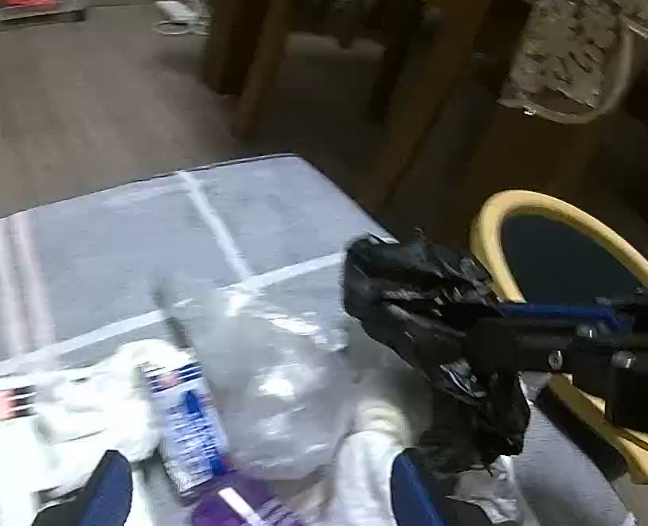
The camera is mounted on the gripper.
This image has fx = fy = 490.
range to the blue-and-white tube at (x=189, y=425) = 7.1in
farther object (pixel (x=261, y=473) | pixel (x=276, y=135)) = pixel (x=276, y=135)
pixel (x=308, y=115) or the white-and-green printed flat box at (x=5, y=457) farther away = pixel (x=308, y=115)
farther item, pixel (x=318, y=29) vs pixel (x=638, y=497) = pixel (x=318, y=29)
